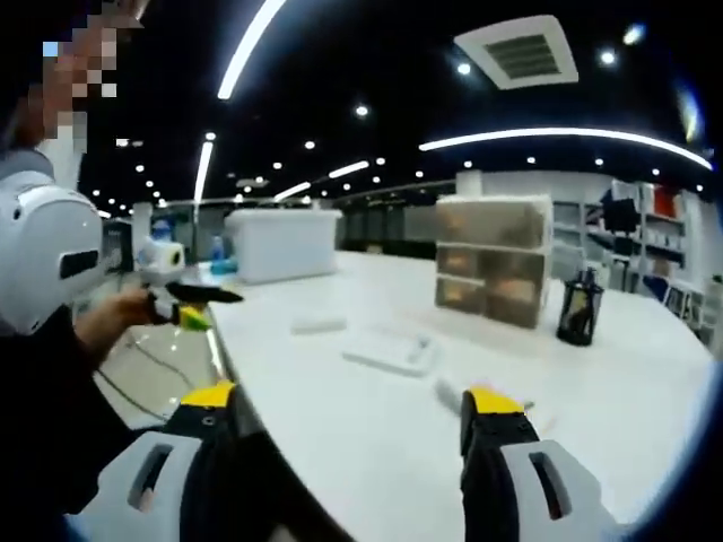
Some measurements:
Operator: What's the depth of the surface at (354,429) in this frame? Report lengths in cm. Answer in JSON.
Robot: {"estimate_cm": 17.6}
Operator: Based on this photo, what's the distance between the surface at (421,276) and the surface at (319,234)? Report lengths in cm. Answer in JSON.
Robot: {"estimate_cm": 41.3}
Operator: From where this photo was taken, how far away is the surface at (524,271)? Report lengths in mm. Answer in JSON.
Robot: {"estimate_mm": 331}
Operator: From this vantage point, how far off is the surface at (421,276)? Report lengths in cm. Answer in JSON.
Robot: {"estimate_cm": 87.8}
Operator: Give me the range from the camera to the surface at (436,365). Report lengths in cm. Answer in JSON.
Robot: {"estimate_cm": 27.5}
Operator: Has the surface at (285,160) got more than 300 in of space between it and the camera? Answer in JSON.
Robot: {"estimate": false}
